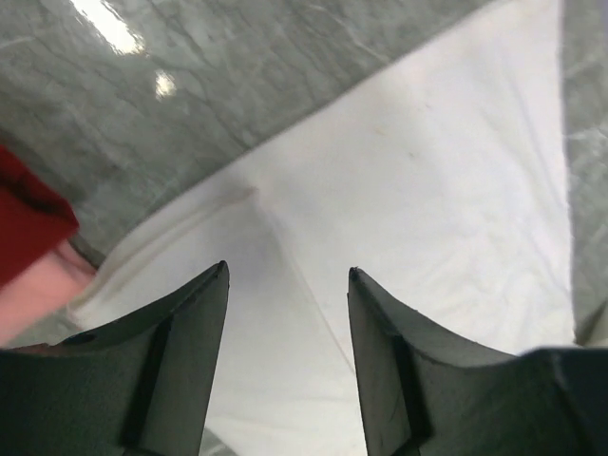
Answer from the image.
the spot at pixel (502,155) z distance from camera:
30.1 cm
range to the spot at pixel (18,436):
4.6 cm
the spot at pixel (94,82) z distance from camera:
17.5 cm
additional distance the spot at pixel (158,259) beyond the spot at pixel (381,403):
12.8 cm
